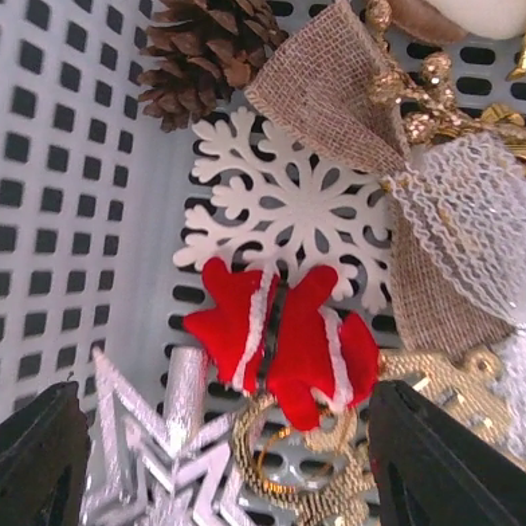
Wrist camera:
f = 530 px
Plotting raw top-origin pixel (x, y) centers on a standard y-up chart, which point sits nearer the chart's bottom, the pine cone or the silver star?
The pine cone.

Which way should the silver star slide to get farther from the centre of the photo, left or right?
Left.

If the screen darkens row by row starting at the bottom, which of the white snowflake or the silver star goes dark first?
The silver star.

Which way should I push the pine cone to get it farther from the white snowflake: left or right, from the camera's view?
Left.

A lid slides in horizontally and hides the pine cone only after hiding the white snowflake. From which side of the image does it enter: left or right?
Right.

